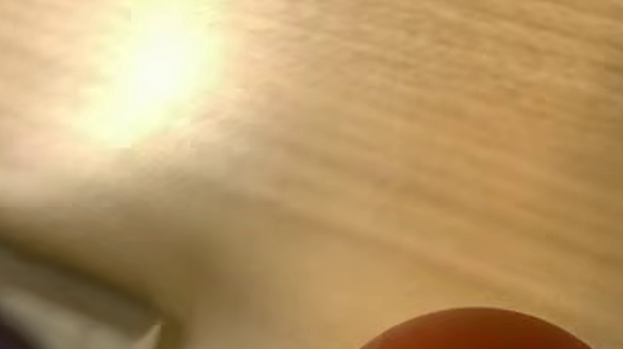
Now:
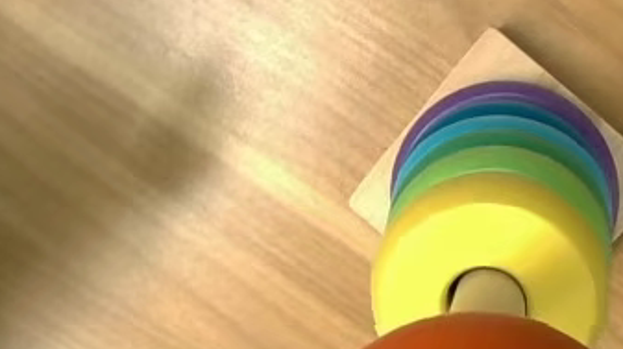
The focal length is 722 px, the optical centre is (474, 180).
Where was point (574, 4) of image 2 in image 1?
out of view
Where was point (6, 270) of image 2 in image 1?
out of view
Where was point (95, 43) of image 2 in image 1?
out of view
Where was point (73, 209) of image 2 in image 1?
out of view
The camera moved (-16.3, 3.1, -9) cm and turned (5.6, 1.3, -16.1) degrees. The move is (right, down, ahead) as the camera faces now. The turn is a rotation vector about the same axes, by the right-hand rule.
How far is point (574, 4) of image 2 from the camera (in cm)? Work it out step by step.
Same point in image 1: out of view, so can't triangulate
Depth ≈ 26.4 cm
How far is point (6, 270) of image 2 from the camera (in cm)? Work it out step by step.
Same point in image 1: out of view, so can't triangulate
Depth ≈ 30.2 cm
